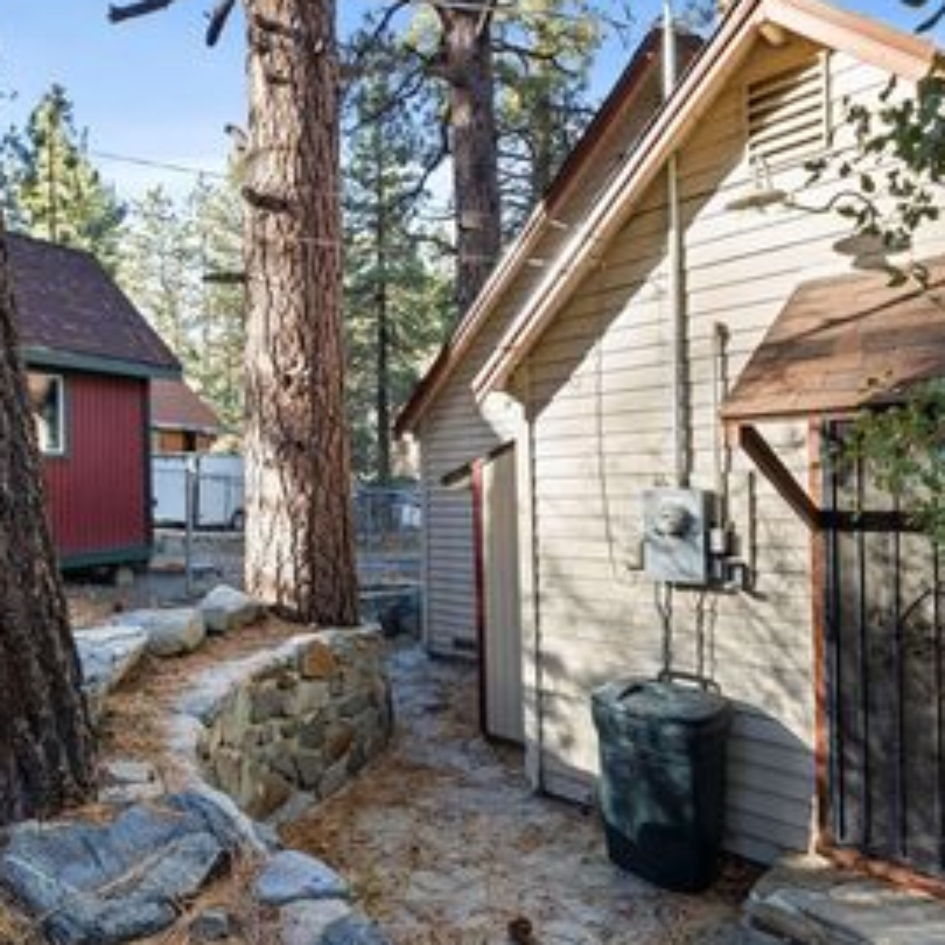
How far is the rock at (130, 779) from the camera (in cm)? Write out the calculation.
Opposite edges: (100, 785), (163, 785)
True span ≈ 22.8 cm
Span in pixels = 163 - 100 = 63 px
Focal length ≈ 850 px
Distance from the camera = focal length * true span / span in pixels = 850 * 22.8 / 63 = 307.6 cm
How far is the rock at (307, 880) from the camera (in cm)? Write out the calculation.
Opposite edges: (253, 890), (345, 880)
True span ≈ 28.0 cm
Span in pixels = sqrt((345 - 253)^2 + (890 - 880)^2) = 93 px
Distance from the camera = focal length * true span / span in pixels = 850 * 28.0 / 93 = 255.9 cm
